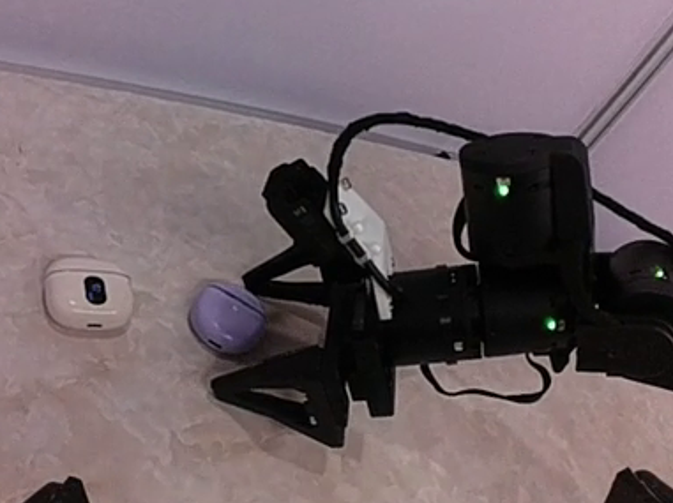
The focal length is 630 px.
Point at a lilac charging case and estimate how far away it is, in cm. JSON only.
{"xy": [225, 315], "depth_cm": 38.0}
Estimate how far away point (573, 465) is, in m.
0.478
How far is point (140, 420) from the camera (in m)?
0.318
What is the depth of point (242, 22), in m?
0.562
